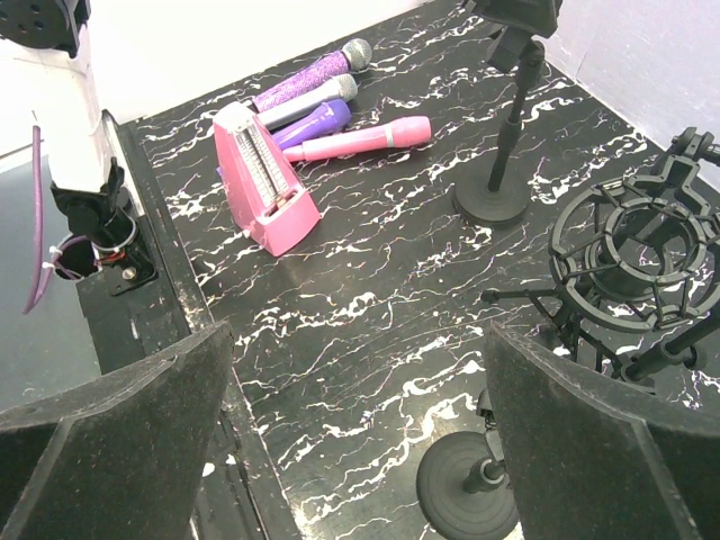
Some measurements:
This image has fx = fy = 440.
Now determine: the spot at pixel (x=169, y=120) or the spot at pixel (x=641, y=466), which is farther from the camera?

the spot at pixel (x=169, y=120)

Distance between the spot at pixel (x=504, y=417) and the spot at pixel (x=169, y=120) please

about 0.838 m

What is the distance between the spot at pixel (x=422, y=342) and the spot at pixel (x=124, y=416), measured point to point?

about 0.483 m

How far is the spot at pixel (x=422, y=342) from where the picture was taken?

about 0.546 m

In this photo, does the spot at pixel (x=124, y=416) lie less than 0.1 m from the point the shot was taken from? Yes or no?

yes

